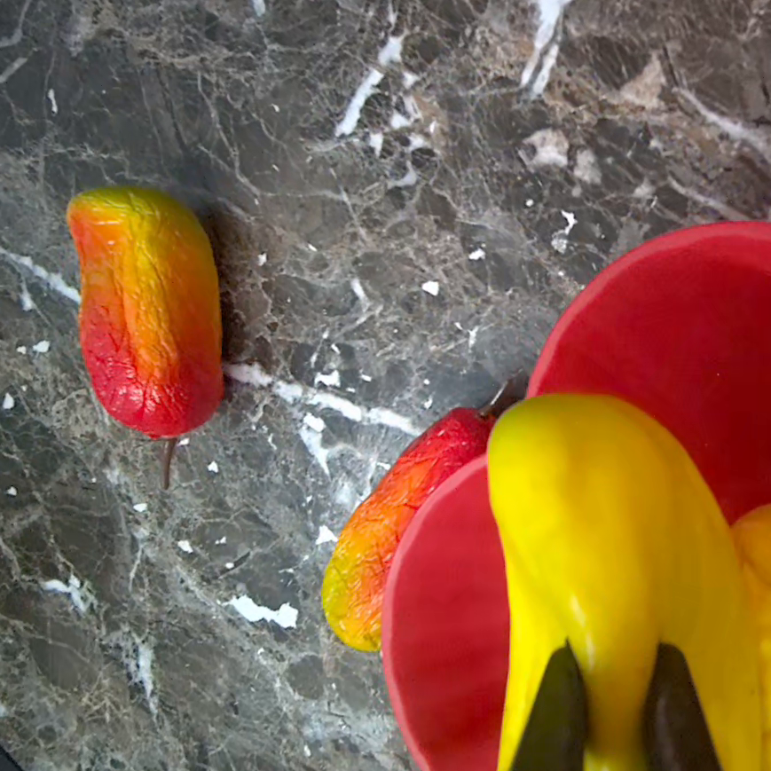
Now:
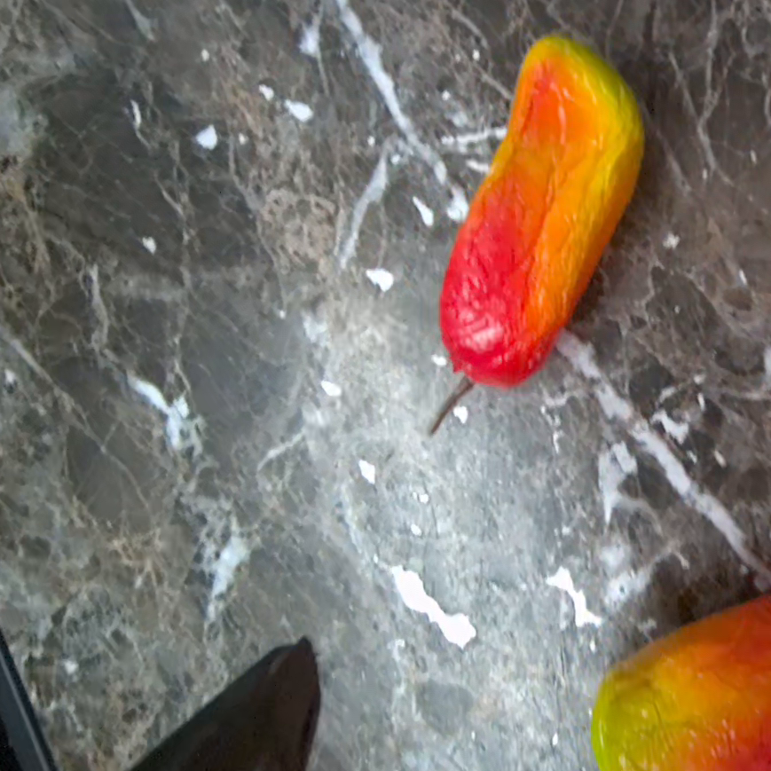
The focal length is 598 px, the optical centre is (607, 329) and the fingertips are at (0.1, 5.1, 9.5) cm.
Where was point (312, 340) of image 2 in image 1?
[116, 483]
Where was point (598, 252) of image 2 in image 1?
[192, 300]
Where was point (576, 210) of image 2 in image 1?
[136, 286]
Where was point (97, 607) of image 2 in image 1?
[95, 751]
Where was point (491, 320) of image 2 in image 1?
[124, 388]
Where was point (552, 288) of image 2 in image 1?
[149, 344]
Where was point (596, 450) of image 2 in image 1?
[296, 430]
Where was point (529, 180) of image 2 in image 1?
[101, 289]
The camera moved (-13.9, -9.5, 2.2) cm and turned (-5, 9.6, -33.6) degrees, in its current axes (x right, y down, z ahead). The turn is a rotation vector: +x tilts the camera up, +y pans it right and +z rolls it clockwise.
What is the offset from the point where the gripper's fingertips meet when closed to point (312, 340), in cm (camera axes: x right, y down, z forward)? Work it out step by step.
Same point in image 1: (116, 483)
Lens distortion: small
Corrected for the turn = (116, 483) rotated by (5, -9.6, 33.6) degrees = (-67, 72)
Parallax in x = -67 - 312 = -379 px
Pixels from centre = -67 - 607 = -674 px
Depth = (focal length * move right - pixels from centre * move ahead) / parallax = (598 * (-13.9) - (-674) * 2.2) / (-379) = (-8312.2 - (-1482.8)) / (-379) = -6829.4 / (-379) = 18.0 cm
Right of the camera = (x - centre x) * depth / focal length = (312 - 607) * 18.0 / 598 = -8.9 cm
Down from the camera = (y - centre y) * depth / focal length = (340 - 329) * 18.0 / 598 = 0.3 cm
From the fingertips = (right, down, depth) - fingertips = (-8.9, 0.3, 18.0) - (0.1, 5.1, 9.5) = (-9.0, -4.8, 8.5) cm
Would closing now pinch that exact spot? no
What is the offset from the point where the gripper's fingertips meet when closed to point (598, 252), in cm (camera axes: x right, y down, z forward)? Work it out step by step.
Same point in image 1: (192, 300)
Lens distortion: small
Corrected for the turn = (192, 300) rotated by (5, -9.6, 33.6) degrees = (135, -53)
Parallax in x = 135 - 598 = -463 px
Pixels from centre = 135 - 607 = -472 px
Depth = (focal length * move right - pixels from centre * move ahead) / parallax = (598 * (-13.9) - (-472) * 2.2) / (-463) = (-8312.2 - (-1038.4)) / (-463) = -7273.8 / (-463) = 15.7 cm
Right of the camera = (x - centre x) * depth / focal length = (598 - 607) * 15.7 / 598 = -0.2 cm
Down from the camera = (y - centre y) * depth / focal length = (252 - 329) * 15.7 / 598 = -2.0 cm
From the fingertips = (right, down, depth) - fingertips = (-0.2, -2.0, 15.7) - (0.1, 5.1, 9.5) = (-0.3, -7.1, 6.2) cm
Would closing now pinch that exact spot? no
